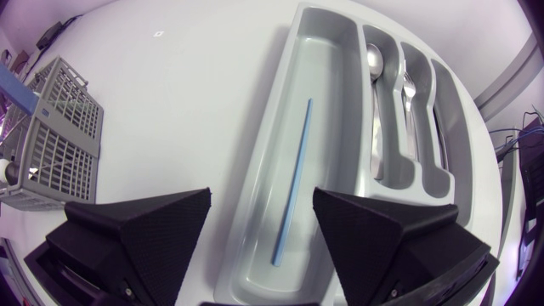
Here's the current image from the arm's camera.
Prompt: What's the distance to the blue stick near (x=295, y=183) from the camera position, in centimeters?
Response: ~17.8 centimeters

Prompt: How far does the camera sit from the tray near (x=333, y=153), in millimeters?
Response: ~190 millimeters

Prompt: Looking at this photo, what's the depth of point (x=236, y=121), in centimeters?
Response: ~20.4 centimeters

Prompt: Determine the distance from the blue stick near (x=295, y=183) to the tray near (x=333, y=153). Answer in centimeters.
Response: ~5.1 centimeters

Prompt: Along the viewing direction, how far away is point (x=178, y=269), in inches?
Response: ~2.5 inches

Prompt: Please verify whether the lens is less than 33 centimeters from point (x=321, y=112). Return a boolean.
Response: true

